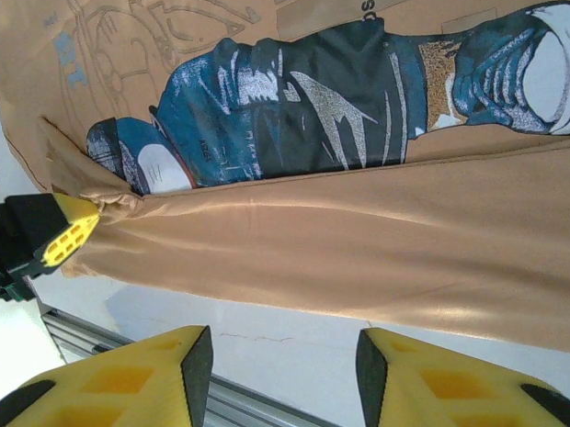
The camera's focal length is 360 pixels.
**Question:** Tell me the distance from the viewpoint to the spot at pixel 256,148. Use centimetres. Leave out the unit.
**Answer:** 23.3

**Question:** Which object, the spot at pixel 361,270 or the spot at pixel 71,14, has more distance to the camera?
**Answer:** spot at pixel 71,14

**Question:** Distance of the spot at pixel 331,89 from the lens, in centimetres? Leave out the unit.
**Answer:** 18.9

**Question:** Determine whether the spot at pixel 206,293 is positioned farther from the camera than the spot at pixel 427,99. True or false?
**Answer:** true

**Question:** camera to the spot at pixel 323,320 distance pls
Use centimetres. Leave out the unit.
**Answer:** 26.6

